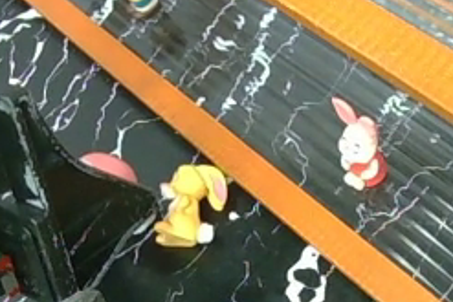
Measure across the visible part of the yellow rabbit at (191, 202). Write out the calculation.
Actual span: about 4.8 cm
Edge pixels: (186, 245), (197, 165)
Span in pixels = sqrt((197 - 186)^2 + (245 - 165)^2) = 81 px
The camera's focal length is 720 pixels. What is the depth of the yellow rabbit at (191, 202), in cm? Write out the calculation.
Depth = focal length * actual span / span in pixels = 720 * 4.8 / 81 = 42.7 cm
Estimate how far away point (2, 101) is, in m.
0.266
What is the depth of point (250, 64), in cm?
47.2
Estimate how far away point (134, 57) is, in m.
0.465
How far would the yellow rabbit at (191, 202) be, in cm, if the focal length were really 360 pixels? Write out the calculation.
Depth = focal length * actual span / span in pixels = 360 * 4.8 / 81 = 21.3 cm
